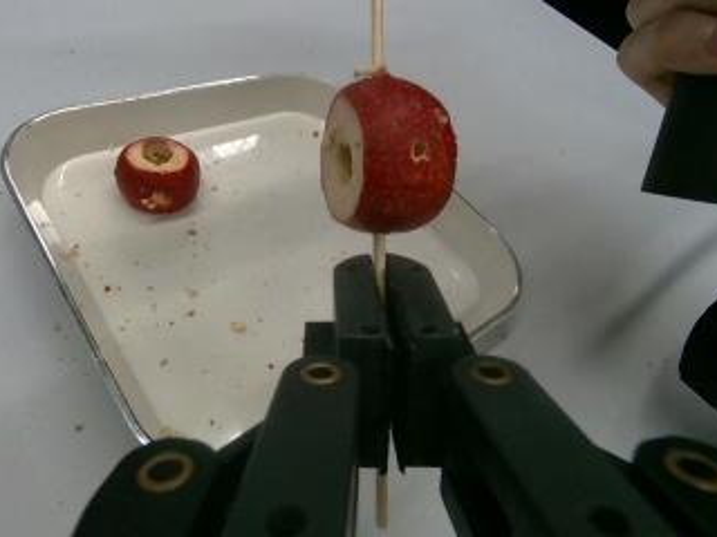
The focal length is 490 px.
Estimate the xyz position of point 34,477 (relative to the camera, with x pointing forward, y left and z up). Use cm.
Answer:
(11.7, 8.2, -5.3)

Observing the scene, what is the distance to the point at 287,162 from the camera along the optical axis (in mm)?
214

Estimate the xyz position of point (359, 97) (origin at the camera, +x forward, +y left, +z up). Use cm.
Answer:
(8.0, 0.0, 2.8)

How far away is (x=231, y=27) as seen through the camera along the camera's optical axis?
27.9 centimetres

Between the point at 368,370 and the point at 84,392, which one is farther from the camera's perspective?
the point at 84,392

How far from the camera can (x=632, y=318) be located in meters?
0.222

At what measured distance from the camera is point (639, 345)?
213 millimetres

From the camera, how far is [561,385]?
186 mm

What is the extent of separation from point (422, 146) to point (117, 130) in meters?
0.156

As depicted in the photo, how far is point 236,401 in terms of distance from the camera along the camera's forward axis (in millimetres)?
141

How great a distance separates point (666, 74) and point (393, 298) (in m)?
0.113

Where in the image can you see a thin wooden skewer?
[379,25]

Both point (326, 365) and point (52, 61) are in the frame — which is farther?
point (52, 61)

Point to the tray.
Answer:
(63,251)

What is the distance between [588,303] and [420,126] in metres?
0.173

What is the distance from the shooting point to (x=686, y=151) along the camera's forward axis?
13.5 centimetres

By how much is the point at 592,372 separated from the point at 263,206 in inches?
5.71

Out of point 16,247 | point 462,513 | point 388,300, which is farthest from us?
point 16,247

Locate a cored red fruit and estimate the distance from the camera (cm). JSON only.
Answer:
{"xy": [390, 153], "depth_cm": 7.7}

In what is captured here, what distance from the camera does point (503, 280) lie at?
0.194 m
